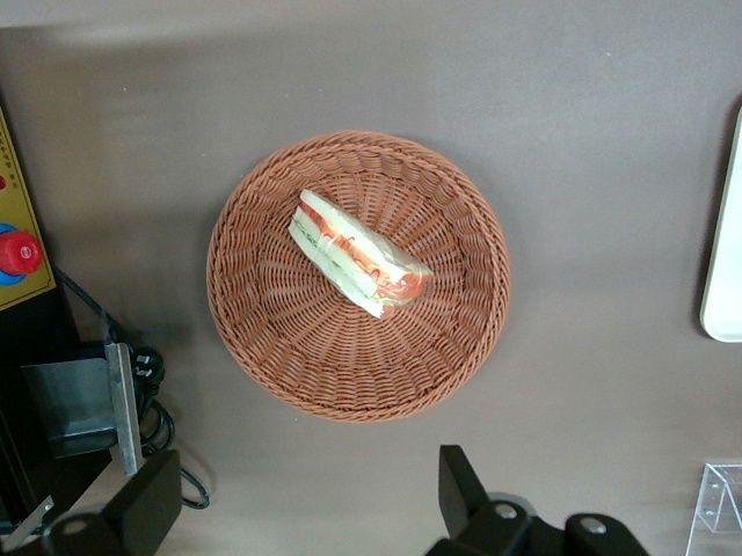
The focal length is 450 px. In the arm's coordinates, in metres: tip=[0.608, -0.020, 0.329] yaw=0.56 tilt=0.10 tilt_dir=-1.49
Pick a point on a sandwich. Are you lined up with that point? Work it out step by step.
Sandwich: pixel (357, 255)
Going straight down, the gripper lands at: (369, 284)
Offset right in the picture ≈ -0.010 m
Offset up in the picture ≈ 0.020 m
Picture right, in the arm's axes = (cos(yaw), sin(yaw)) = (cos(0.56), sin(0.56)) = (0.847, 0.531)
Picture up, in the arm's axes = (-sin(yaw), cos(yaw)) = (-0.531, 0.847)
Move = offset right × picture right + offset up × picture up = -0.010 × (0.847, 0.531) + 0.020 × (-0.531, 0.847) = (-0.019, 0.012) m
New position = tip + move = (0.608, -0.020) + (-0.019, 0.012) = (0.589, -0.008) m
Distance to move = √((-0.019)² + 0.012²) = 0.022 m
Lined up (within 0.02 m)? 0.022 ≥ 0.02, so no
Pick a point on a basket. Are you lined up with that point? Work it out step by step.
Basket: pixel (255, 336)
Going straight down, the gripper lands at: (369, 284)
Offset right in the picture ≈ -0.125 m
Offset up in the picture ≈ -0.080 m
Picture right, in the arm's axes = (cos(yaw), sin(yaw)) = (cos(0.56), sin(0.56)) = (0.847, 0.531)
Picture up, in the arm's axes = (-sin(yaw), cos(yaw)) = (-0.531, 0.847)
Move = offset right × picture right + offset up × picture up = -0.125 × (0.847, 0.531) + (-0.080) × (-0.531, 0.847) = (-0.063, -0.134) m
New position = tip + move = (0.608, -0.020) + (-0.063, -0.134) = (0.545, -0.154) m
Distance to move = √((-0.063)² + (-0.134)²) = 0.148 m
Lined up (within 0.02 m)? 0.148 ≥ 0.02, so no
